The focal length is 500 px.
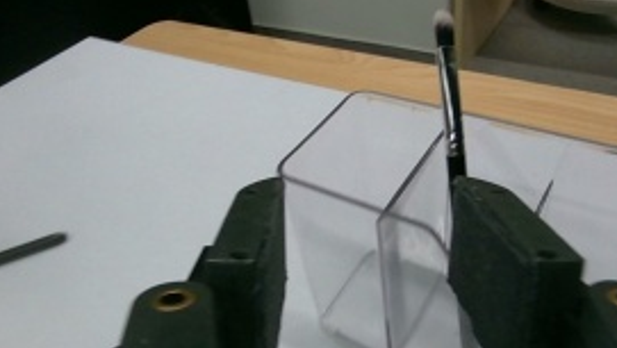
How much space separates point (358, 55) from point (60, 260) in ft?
1.047

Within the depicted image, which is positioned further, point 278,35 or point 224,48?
point 278,35

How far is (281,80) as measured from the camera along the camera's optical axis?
43.0cm

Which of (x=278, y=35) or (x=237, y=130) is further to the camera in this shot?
(x=278, y=35)

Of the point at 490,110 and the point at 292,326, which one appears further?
the point at 490,110

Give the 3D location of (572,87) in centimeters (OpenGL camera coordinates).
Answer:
(74.2, 24.3, -136.1)

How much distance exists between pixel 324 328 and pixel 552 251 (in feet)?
0.593

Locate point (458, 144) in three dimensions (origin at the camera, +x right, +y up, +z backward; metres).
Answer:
(0.056, 0.011, -0.182)

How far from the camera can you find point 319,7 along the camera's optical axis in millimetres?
1624

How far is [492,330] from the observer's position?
0.085 metres

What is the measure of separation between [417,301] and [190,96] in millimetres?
316

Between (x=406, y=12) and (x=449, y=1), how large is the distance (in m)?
0.137

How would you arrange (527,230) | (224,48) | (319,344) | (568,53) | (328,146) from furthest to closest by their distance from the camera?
(568,53) → (224,48) → (319,344) → (328,146) → (527,230)

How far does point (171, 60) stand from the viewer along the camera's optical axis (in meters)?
0.493

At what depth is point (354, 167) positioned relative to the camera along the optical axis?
0.214m

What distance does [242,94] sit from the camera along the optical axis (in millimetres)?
422

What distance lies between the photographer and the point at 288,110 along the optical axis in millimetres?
394

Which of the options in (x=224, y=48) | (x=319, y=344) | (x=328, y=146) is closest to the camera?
(x=328, y=146)

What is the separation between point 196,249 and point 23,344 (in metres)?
0.101

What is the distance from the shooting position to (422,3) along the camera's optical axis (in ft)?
4.660

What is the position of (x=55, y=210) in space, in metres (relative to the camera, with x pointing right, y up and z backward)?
(-0.172, -0.025, -0.342)

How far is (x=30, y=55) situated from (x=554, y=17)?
1.617 m

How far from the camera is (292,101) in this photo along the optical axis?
0.402 meters
